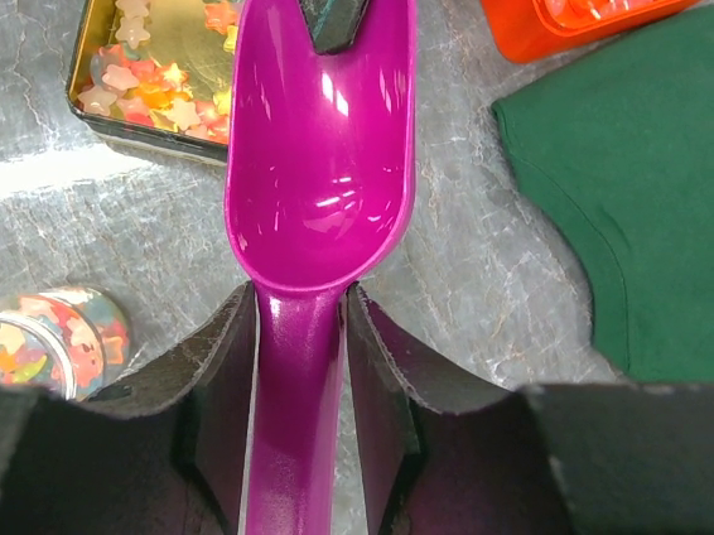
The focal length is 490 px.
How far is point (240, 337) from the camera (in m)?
0.113
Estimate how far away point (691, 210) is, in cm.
38.2
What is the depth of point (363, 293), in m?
0.141
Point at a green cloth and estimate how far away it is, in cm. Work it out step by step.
Pixel: (608, 138)
Edge pixels: (603, 48), (603, 353)
Size in pixels = 353 - 48 = 305 px
Physical size ~ 23.6 cm
Distance from the camera = focal length * physical size / size in pixels = 490 * 23.6 / 305 = 37.9 cm
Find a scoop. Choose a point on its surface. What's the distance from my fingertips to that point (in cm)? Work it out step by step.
Where the fingertips would meet: pixel (301, 302), depth ~ 14.9 cm
Scoop: pixel (319, 178), depth ~ 16.3 cm
Ahead = object depth - fingertip depth = 16.3 - 14.9 = 1.4 cm
Right of the fingertips ~ 0.6 cm
Down from the fingertips ~ -3.9 cm
Distance = sqrt(ahead**2 + right**2 + down**2) = sqrt(1.4**2 + 0.6**2 + (-3.9)**2) = 4.2 cm
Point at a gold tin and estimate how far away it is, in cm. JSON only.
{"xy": [182, 39], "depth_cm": 33.3}
